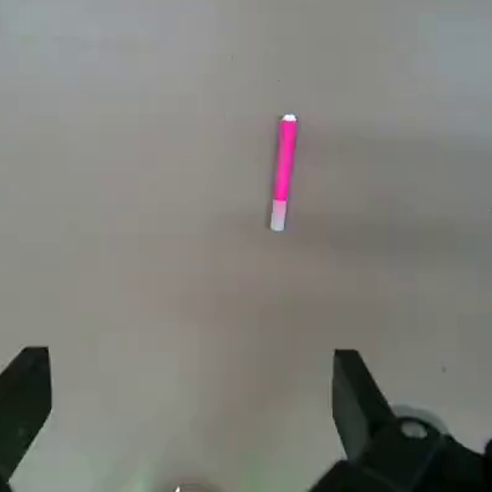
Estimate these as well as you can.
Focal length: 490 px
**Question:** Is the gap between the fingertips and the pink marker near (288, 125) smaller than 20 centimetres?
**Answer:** Nope

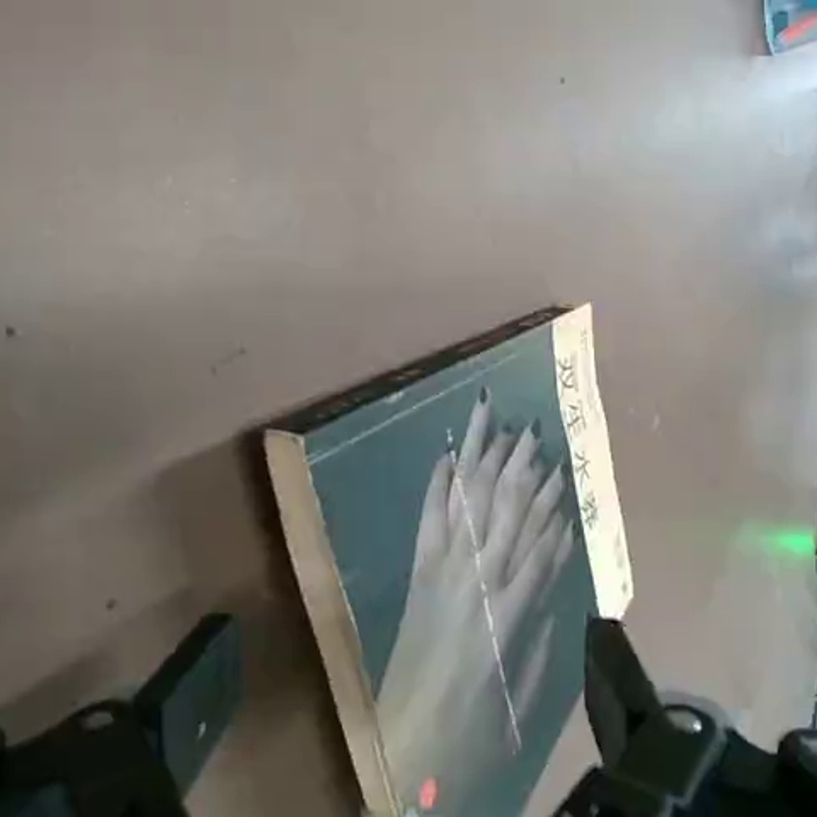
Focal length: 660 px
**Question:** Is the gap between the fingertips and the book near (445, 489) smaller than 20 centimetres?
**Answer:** Yep

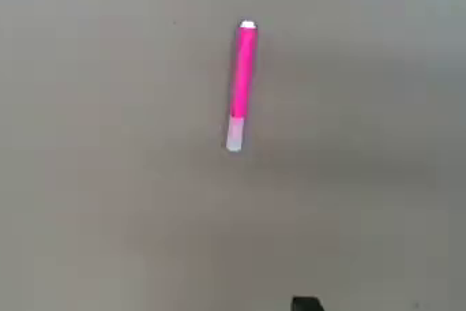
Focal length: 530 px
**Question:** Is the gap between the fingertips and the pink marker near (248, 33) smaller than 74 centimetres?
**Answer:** Yep

